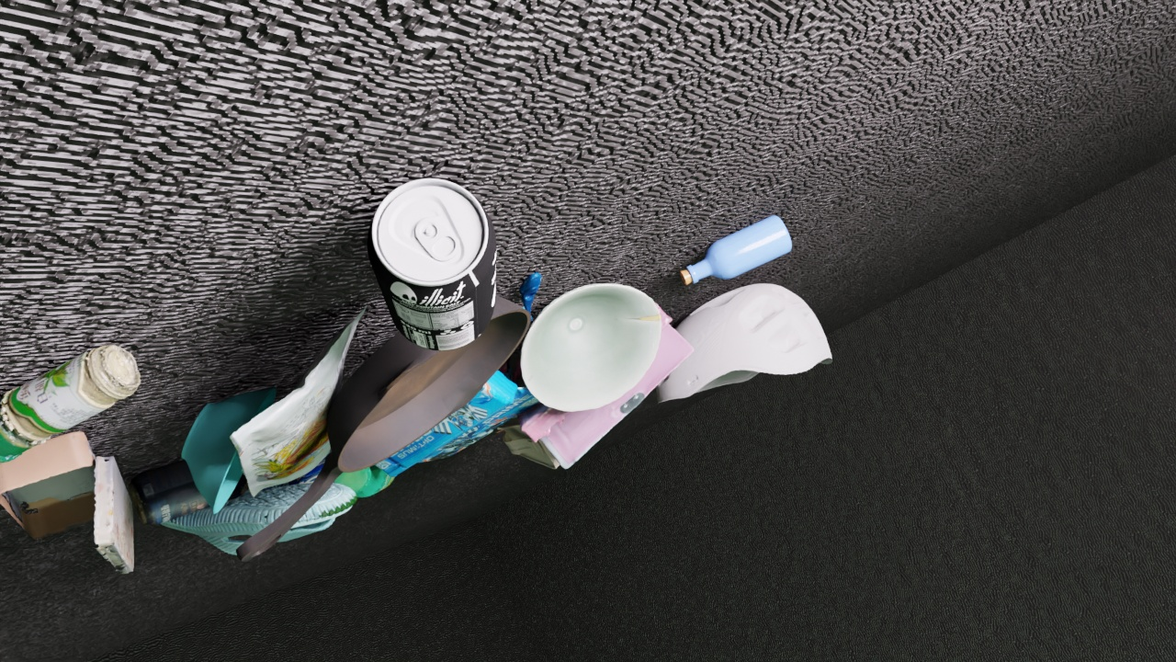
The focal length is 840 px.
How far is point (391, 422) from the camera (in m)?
0.782
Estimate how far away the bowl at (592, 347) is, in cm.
98.7
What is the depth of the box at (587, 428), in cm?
108.1
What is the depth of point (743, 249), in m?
0.970
